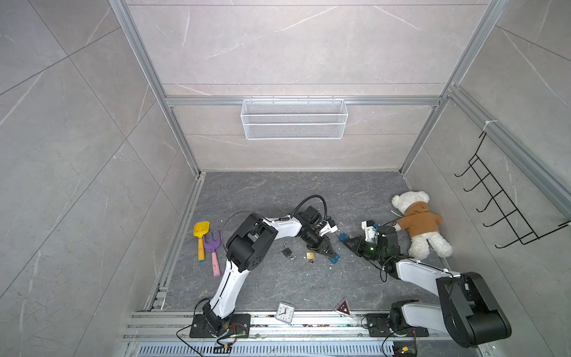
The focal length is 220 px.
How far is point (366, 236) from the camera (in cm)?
82.7
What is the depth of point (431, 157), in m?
1.058
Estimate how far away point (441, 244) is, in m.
0.910
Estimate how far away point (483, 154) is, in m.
0.775
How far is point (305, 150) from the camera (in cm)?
116.5
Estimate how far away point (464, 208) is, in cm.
86.1
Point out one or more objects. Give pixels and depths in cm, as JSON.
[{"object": "white teddy bear brown hoodie", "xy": [421, 225], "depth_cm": 94.7}, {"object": "black padlock with key", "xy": [287, 252], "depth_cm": 91.7}, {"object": "black wire hook rack", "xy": [478, 184], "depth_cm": 76.1}]
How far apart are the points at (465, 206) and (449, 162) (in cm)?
20.2
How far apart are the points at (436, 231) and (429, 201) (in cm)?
15.3
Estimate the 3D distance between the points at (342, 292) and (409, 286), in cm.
26.4
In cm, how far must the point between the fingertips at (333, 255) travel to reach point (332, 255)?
1.3
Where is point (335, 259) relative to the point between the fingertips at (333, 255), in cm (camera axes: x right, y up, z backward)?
0.6, -1.5, 0.7
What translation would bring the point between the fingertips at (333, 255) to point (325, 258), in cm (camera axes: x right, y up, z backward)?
-2.9, -1.9, -2.2
